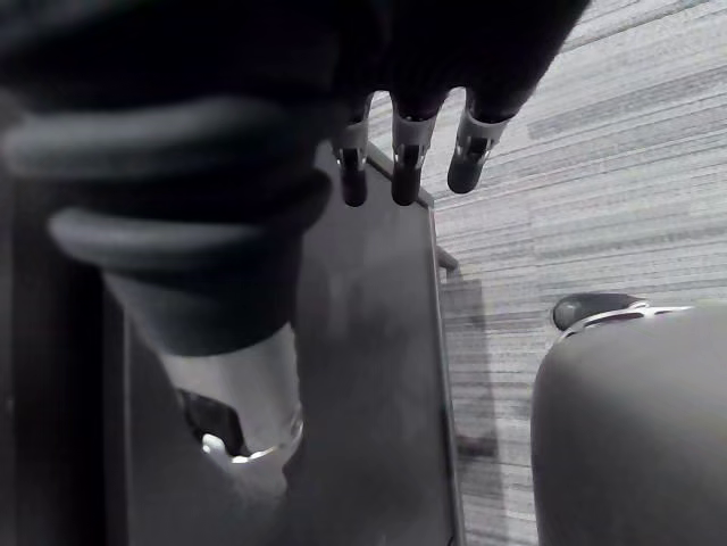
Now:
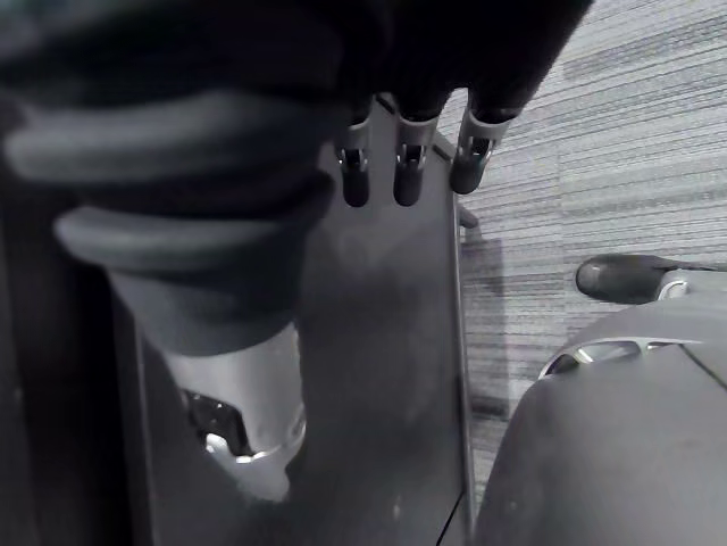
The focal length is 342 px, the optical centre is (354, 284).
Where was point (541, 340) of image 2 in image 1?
[524, 378]
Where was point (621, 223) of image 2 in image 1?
[591, 264]
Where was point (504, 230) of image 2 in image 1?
[483, 271]
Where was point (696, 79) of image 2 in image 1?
[647, 136]
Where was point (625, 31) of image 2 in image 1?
[581, 96]
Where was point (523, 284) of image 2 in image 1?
[503, 323]
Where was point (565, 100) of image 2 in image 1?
[531, 156]
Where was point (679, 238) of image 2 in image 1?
[646, 277]
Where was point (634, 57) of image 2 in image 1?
[590, 118]
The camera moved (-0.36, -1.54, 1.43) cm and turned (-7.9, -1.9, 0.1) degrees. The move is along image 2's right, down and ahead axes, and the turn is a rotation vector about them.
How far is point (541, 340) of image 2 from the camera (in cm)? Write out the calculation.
In image 1: (524, 378)
Lens distortion: small
Without the rotation = (524, 378) rotated by (7.9, 1.9, -0.1) degrees = (534, 330)
Shift in y = 330 - 340 = -10 px
Pixels from centre = 330 - 284 = 46 px
Depth = (focal length * move down - pixels from centre * move ahead) / shift = (342 * (-1.54) - 46 * 1.43) / (-10) = (-526.68 - 65.78) / (-10) = -592.46 / (-10) = 59.2 cm
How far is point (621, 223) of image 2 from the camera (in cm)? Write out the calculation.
In image 1: (591, 264)
Lens distortion: small
Without the rotation = (591, 264) rotated by (7.9, 1.9, -0.1) degrees = (613, 214)
Shift in y = 214 - 223 = -9 px, too small to triangulate
Estimated depth: about 52.1 cm
